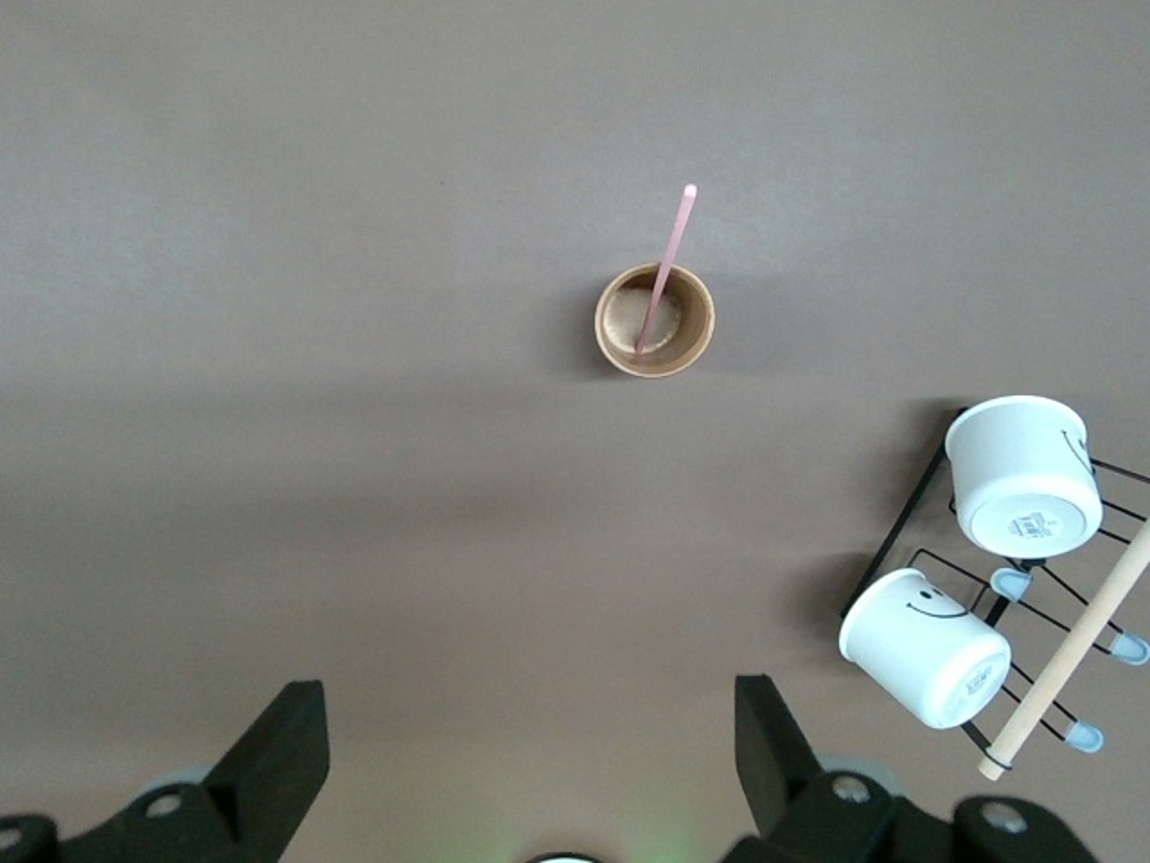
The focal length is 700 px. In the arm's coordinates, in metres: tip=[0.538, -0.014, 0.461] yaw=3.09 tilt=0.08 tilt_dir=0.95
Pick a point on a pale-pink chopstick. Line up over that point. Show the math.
Pale-pink chopstick: at (663, 268)
Going straight down, the gripper lands at: (585, 404)
Error right in the image ~ 0.059 m
Error up in the image ~ 0.111 m
Image right, in the arm's axes = (cos(yaw), sin(yaw)) = (cos(3.09), sin(3.09)) = (-0.999, 0.052)
Image up, in the arm's axes = (-sin(yaw), cos(yaw)) = (-0.052, -0.999)
Move = error right * image right + error up * image up = 0.059 * (-0.999, 0.052) + 0.111 * (-0.052, -0.999) = (-0.065, -0.108) m
Target = tip + move = (0.538, -0.014) + (-0.065, -0.108) = (0.473, -0.122) m
Length of the move = sqrt((-0.065)**2 + (-0.108)**2) = 0.126 m
Lined up to begin with (within 0.02 m)? 0.126 >= 0.02, so no
